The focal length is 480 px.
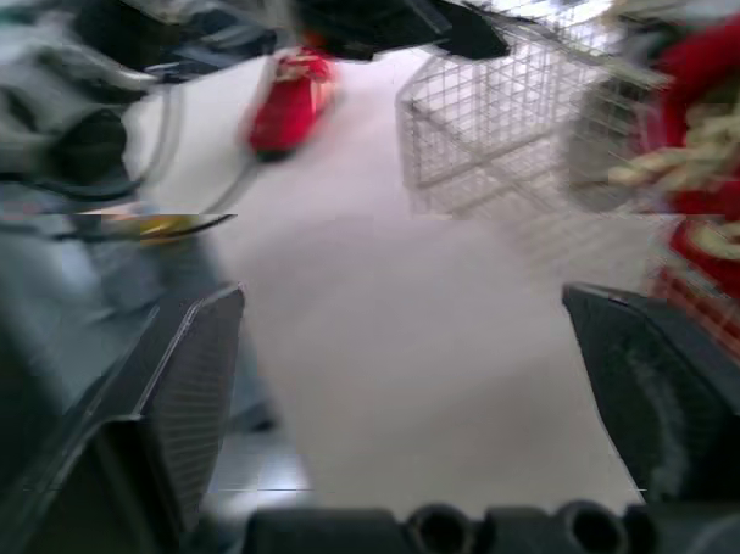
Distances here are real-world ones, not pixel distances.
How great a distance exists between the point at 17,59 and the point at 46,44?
20 millimetres

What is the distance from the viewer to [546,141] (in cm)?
39.0

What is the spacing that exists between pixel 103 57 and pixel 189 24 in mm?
59

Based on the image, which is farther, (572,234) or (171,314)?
(572,234)

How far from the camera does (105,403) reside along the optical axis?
5.9cm

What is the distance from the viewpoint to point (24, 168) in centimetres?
30.3

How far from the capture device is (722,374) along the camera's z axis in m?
0.06

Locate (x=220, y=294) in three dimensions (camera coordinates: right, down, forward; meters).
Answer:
(-0.028, 0.003, 0.088)

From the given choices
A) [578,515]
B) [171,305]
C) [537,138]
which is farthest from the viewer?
[537,138]

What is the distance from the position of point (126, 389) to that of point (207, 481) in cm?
2.5

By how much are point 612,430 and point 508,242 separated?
0.28 m

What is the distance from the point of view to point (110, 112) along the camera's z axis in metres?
0.32

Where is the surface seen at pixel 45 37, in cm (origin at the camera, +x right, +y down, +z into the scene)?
(-20.6, -15.2, 30.2)

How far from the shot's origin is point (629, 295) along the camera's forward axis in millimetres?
81

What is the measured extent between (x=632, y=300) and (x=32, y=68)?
36.3cm

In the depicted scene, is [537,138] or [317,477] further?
[537,138]

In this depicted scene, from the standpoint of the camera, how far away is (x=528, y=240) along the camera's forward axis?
1.133 feet

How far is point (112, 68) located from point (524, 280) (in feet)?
1.00

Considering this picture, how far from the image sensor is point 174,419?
6.6 cm

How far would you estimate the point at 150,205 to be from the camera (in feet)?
1.49

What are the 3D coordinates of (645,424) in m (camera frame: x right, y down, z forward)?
(0.042, 0.023, 0.072)

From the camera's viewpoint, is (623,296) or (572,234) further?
(572,234)

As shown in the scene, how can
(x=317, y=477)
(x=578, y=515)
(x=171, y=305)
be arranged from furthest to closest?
(x=317, y=477), (x=171, y=305), (x=578, y=515)
